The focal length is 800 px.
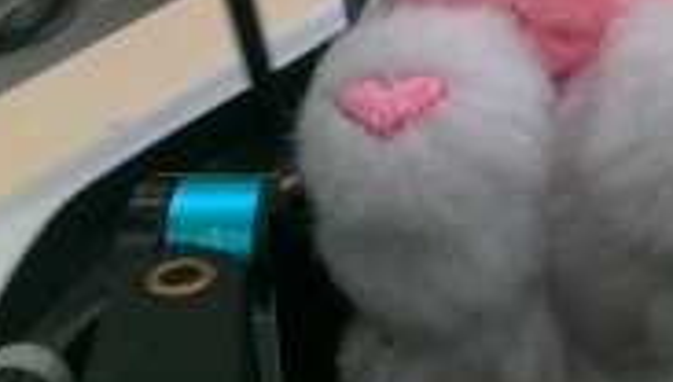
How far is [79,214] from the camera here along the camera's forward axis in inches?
12.88

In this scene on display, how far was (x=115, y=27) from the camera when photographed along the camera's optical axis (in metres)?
1.40

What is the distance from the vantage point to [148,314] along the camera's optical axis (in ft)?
0.23

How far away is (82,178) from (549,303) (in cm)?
34.2

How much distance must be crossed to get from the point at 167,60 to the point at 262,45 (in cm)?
13.9

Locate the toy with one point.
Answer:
(560, 123)

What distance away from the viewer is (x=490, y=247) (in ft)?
0.21

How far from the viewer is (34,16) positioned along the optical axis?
1437mm

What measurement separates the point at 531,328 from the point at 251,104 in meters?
0.28

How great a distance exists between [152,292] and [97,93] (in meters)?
0.37

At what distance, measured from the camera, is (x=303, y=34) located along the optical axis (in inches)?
16.13

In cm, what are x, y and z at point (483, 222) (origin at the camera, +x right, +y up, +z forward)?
(1.2, -0.2, 6.4)

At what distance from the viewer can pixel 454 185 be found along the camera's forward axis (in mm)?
64

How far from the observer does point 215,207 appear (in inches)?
3.46

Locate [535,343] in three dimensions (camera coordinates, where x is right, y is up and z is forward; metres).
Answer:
(0.017, -0.013, 0.068)
